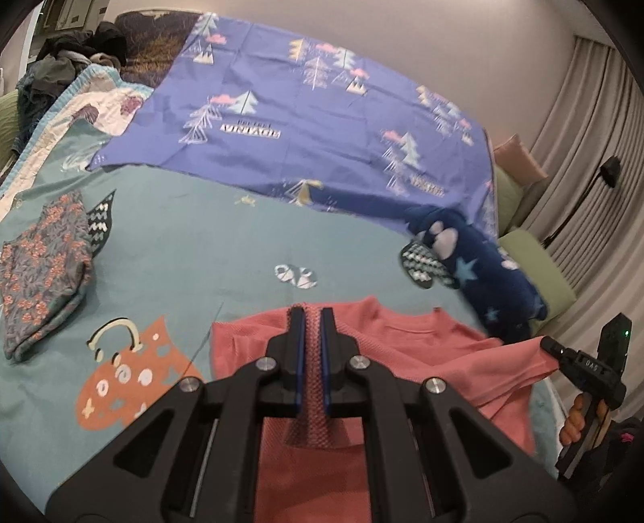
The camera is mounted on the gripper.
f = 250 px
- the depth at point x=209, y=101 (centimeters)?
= 61.8
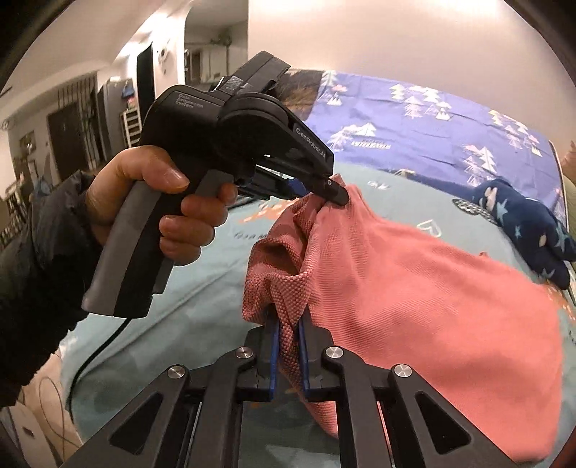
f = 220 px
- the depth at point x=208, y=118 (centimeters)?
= 8.4
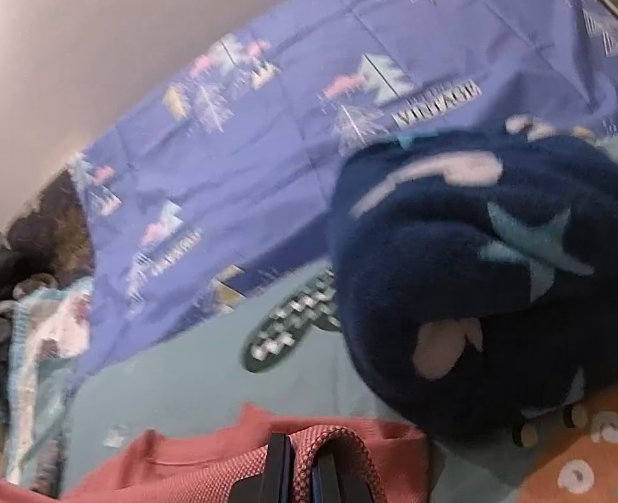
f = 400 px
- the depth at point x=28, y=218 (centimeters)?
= 117.8
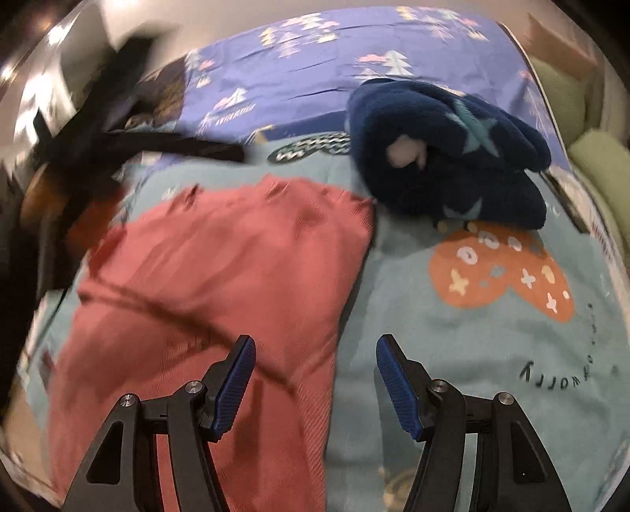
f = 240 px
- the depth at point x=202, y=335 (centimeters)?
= 15.3
